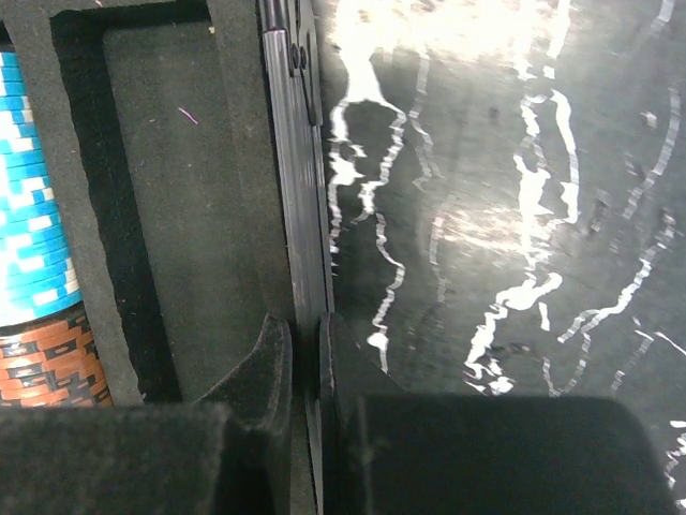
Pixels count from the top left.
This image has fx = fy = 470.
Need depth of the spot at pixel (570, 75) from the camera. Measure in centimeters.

15.1 cm.

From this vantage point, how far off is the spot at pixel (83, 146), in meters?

0.134 m.

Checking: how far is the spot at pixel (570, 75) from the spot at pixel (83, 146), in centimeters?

15.2 cm.

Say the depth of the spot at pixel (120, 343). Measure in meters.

0.153 m.

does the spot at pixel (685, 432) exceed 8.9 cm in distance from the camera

Yep.

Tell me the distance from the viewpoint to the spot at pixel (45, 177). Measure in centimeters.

13.6 cm.

